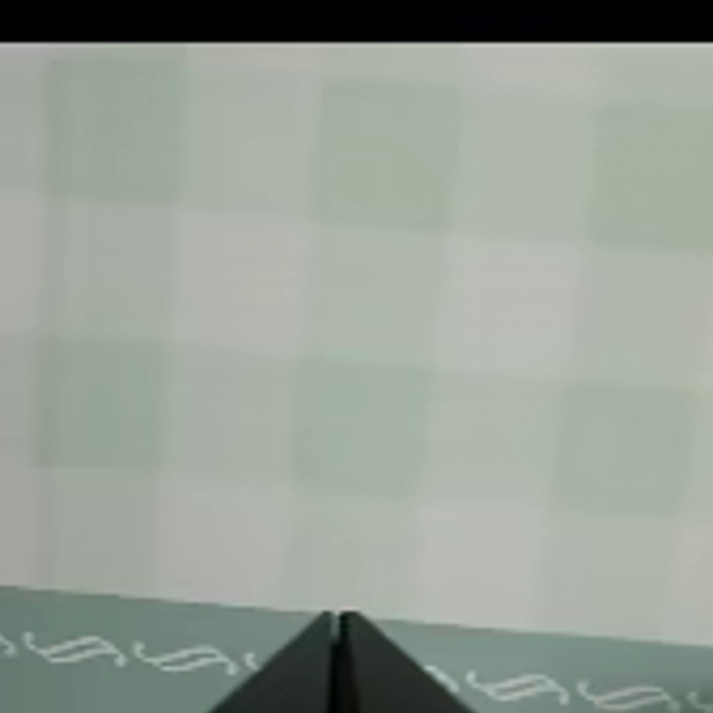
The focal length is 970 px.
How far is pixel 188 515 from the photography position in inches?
11.67

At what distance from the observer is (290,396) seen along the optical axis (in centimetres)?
29.4

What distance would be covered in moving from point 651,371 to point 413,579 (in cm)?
9.6

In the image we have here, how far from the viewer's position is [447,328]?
29.3 cm

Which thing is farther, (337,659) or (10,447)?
(10,447)

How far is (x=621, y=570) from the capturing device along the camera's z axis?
11.93 inches

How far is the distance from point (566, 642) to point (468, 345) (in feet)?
0.331

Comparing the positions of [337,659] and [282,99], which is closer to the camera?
[337,659]

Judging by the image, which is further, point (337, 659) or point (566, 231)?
point (566, 231)

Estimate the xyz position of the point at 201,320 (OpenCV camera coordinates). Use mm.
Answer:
(-46, -11, 290)

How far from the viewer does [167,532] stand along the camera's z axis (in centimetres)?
29.7

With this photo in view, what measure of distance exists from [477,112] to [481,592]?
0.473ft

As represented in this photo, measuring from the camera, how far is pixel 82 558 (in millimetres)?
296

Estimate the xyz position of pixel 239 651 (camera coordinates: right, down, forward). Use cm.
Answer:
(-3.7, 9.4, 30.2)

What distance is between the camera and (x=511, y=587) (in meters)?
0.303

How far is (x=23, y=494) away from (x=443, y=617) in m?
0.137

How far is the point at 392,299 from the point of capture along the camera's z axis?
292 mm

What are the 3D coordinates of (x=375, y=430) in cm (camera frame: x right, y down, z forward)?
(0.6, 2.3, 29.6)

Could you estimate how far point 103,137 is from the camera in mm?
282

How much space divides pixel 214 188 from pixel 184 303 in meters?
0.034

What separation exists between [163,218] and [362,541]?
11.4cm
